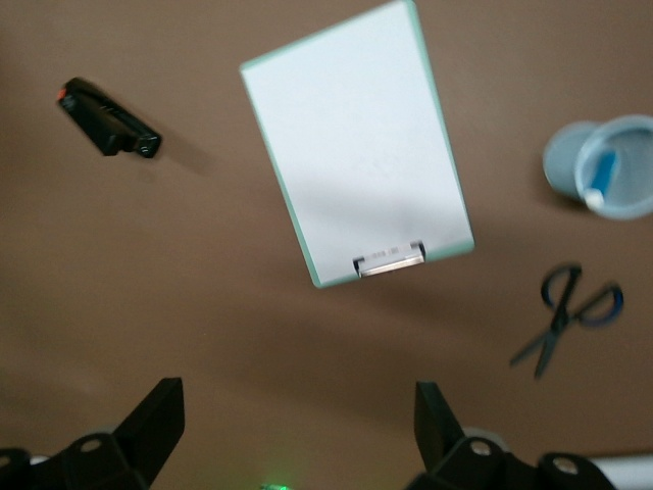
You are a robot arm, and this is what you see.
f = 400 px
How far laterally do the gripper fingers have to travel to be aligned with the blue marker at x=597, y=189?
Right 27.4 centimeters
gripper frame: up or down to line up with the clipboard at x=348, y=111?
Up
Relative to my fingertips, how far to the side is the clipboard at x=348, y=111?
Right 3.9 centimeters
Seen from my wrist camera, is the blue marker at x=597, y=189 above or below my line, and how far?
Up 9.0 centimeters
